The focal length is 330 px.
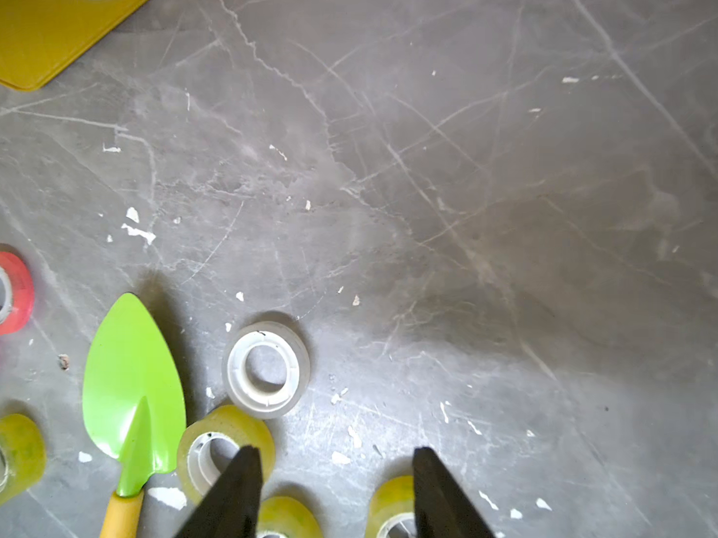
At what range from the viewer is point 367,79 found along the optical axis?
16.6 cm

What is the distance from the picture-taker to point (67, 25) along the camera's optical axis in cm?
16.4

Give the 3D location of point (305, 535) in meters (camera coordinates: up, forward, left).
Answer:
(-0.128, 0.165, 0.028)

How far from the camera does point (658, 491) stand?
156 millimetres

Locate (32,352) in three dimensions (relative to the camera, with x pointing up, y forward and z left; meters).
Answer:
(-0.052, 0.199, 0.218)

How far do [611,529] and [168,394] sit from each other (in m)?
0.226

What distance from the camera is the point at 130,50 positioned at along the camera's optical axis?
0.600 feet

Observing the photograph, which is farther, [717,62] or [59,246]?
[59,246]

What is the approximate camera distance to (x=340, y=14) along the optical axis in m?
0.167

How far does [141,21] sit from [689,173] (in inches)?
11.04

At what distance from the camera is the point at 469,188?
0.532 ft

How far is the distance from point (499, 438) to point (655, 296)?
0.089 m

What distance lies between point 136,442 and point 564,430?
0.228m

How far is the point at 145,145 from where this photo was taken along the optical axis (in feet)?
0.602

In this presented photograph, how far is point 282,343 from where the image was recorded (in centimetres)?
17.3

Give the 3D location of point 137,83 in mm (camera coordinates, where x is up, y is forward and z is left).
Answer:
(101, 183, 130)

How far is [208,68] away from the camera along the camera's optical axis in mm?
177

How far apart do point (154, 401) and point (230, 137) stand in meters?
0.149

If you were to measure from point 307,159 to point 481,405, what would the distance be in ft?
0.468

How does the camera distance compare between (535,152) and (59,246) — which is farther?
(59,246)

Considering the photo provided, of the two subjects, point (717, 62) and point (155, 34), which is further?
point (155, 34)
